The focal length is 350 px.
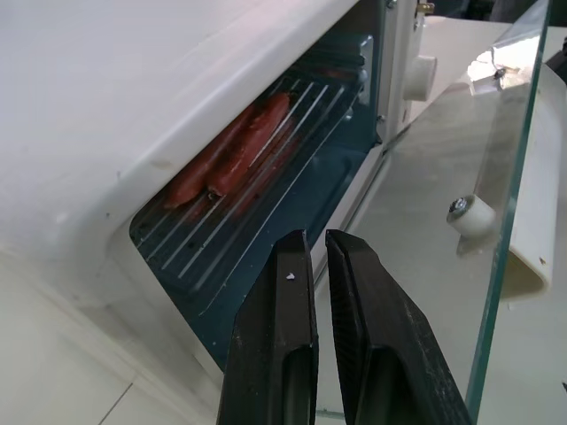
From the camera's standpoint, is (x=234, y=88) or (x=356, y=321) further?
(x=234, y=88)

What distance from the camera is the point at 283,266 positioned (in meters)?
0.079

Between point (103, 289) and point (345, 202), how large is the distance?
0.214m

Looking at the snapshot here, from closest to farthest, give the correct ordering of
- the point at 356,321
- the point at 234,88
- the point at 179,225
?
the point at 356,321, the point at 234,88, the point at 179,225

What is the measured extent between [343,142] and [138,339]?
257 millimetres

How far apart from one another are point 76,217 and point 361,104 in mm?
257

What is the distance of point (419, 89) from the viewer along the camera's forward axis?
0.280m

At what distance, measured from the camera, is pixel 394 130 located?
29.9cm

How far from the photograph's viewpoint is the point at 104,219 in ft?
0.233

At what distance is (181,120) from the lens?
0.083 metres

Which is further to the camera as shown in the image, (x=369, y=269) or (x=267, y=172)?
(x=267, y=172)

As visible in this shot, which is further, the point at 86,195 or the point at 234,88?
the point at 234,88

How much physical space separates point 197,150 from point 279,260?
0.114 ft

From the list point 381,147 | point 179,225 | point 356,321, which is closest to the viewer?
point 356,321

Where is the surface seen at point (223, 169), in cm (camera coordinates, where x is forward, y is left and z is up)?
(22.2, 3.8, 2.8)

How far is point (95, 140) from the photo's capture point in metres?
0.081

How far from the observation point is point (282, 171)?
24.2 centimetres

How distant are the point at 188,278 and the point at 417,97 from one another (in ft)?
0.748

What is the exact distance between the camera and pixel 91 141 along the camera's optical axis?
81mm

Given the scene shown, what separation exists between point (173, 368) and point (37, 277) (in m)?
0.059

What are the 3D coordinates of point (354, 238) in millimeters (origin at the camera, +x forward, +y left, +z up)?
(89, -18, -6)

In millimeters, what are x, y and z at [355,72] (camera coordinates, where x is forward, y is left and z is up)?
(266, -56, 109)

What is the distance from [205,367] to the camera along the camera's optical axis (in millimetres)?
131
